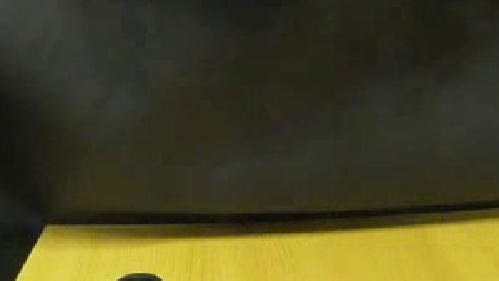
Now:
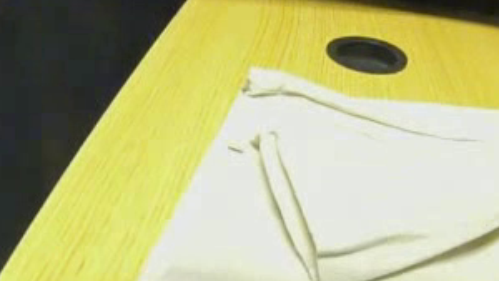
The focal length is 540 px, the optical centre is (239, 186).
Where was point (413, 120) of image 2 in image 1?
out of view
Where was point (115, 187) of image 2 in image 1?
out of view
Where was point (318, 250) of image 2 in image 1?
out of view
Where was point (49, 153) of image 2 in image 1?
out of view
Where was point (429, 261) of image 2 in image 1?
out of view
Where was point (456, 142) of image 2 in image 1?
out of view
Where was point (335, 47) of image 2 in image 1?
out of view
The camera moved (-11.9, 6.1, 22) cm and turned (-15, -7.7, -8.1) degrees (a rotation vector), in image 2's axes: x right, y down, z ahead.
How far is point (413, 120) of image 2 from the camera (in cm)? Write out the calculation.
Same point in image 1: out of view, so can't triangulate
Estimated depth: about 26.1 cm
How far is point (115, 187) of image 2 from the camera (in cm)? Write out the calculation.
Same point in image 1: out of view, so can't triangulate
Estimated depth: about 22.1 cm
